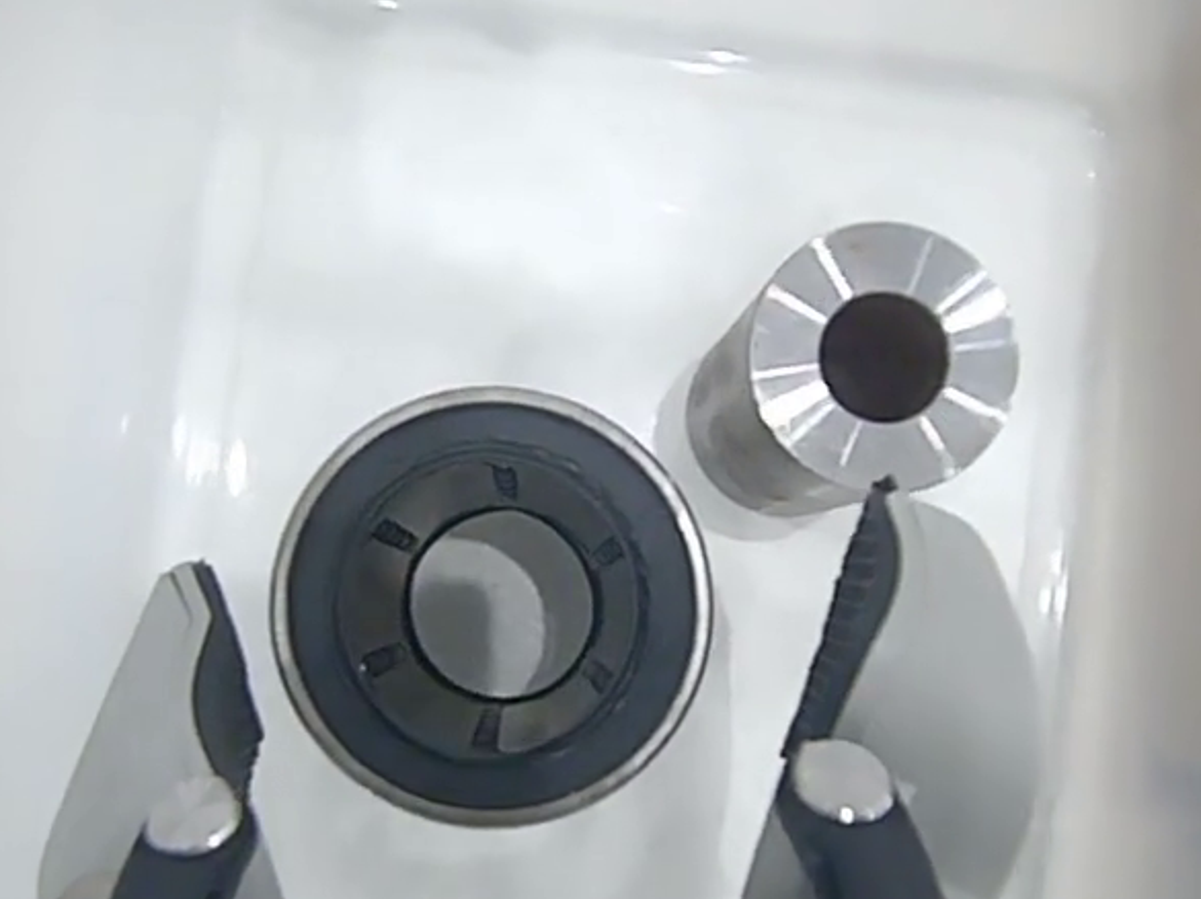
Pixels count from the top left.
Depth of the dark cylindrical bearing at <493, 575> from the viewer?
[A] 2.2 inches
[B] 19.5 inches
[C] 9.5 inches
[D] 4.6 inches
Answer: [D]
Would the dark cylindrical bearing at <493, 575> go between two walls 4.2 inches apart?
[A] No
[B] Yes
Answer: [B]
